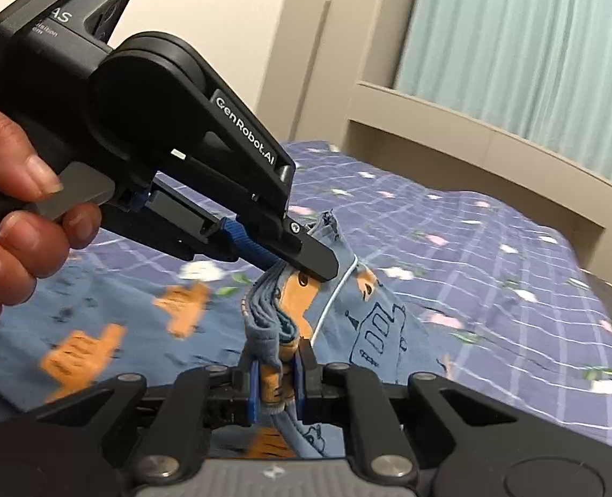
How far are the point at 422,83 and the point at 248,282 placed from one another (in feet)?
6.911

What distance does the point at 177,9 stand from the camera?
4.586ft

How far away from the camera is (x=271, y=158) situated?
0.150 m

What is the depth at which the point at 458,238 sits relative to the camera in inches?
32.88

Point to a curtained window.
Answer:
(539, 22)

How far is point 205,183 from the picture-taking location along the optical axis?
14.9cm

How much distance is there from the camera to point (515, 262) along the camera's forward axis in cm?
77.6

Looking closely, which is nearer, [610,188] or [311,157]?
[311,157]

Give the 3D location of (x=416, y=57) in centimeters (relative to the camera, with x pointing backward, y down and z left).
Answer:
(-209.0, -112.1, -66.5)

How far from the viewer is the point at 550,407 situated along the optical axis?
34.3cm

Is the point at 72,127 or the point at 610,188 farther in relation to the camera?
the point at 610,188

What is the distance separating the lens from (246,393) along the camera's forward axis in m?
0.095

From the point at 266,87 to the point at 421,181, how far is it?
0.980m

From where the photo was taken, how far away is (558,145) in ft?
5.984

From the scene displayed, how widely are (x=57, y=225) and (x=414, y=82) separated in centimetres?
235.8

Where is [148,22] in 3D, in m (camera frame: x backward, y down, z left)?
(-1.315, -0.909, 0.609)

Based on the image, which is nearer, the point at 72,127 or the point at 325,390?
the point at 325,390

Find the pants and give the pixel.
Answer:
(271, 323)

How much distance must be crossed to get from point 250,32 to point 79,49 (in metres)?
2.022
